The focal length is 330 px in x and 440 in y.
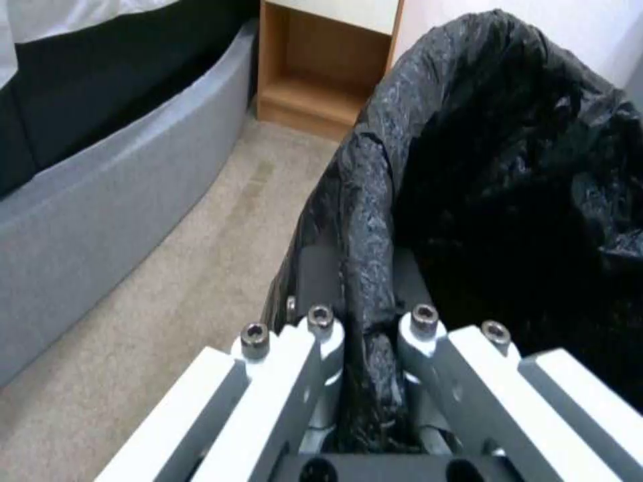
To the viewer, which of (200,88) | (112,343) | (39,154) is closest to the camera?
(39,154)

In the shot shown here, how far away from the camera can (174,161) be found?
65.1 cm

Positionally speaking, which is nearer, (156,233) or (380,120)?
(380,120)

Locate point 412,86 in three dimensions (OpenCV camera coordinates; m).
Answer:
(0.036, -0.046, 0.132)

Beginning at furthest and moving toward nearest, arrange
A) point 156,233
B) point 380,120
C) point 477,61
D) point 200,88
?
1. point 200,88
2. point 156,233
3. point 477,61
4. point 380,120

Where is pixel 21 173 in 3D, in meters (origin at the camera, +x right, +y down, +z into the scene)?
(-0.390, -0.064, 0.418)

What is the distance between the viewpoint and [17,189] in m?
0.42

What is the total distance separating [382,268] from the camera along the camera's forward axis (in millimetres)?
98

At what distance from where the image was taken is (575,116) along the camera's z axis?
0.554ft

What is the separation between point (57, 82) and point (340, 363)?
0.54 m

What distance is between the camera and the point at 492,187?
19.7 centimetres

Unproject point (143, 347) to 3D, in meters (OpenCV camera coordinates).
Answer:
(-0.288, 0.129, 0.520)

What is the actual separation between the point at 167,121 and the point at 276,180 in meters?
0.32

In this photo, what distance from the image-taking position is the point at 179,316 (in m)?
0.57

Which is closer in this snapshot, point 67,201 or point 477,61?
point 477,61

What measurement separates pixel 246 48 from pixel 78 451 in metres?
0.84

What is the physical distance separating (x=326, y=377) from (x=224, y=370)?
26 millimetres

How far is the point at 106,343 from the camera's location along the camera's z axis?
513 mm

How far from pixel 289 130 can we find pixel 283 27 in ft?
1.01

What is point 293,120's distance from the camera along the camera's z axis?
108.1 cm

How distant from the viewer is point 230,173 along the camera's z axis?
0.86 metres

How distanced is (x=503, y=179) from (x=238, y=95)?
33.43 inches

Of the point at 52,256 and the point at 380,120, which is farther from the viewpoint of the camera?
the point at 52,256
